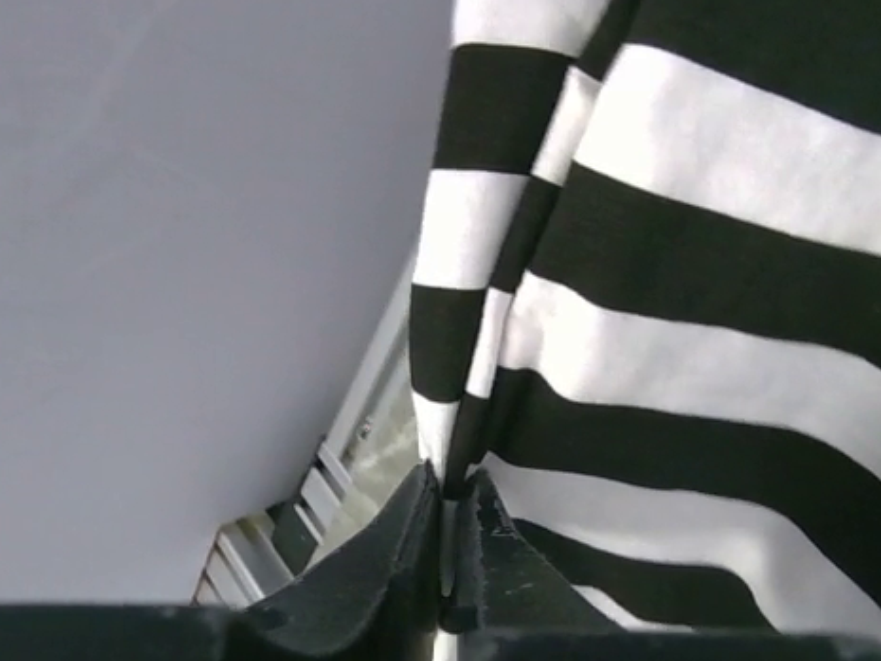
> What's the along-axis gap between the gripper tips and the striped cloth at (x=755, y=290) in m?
0.023 metres
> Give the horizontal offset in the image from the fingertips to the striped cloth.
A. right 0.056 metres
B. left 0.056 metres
A.
